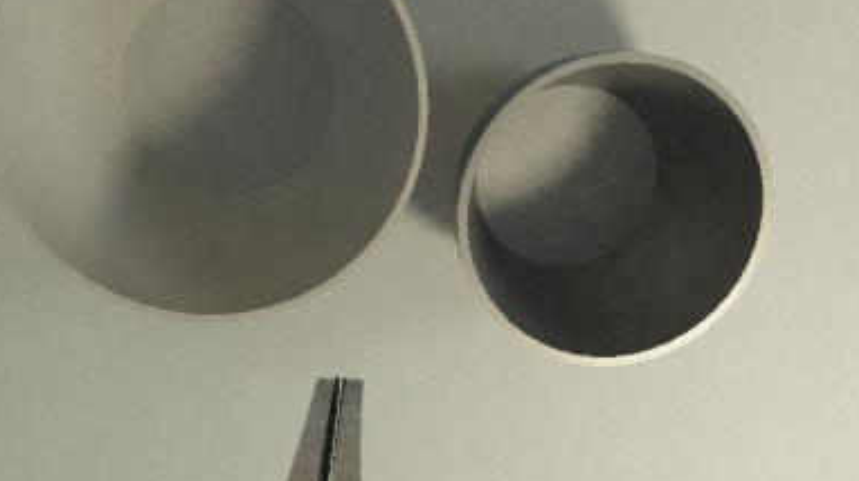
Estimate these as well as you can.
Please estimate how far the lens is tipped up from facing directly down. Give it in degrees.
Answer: 16°.
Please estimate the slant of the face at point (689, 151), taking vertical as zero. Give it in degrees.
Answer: 16°.
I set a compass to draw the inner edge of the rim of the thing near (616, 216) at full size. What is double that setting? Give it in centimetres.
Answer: 12 cm.
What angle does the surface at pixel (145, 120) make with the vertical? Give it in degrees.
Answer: 89°.
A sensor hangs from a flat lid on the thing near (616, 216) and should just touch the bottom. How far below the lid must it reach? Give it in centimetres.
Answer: 8 cm.
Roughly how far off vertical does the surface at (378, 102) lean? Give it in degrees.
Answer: 28°.
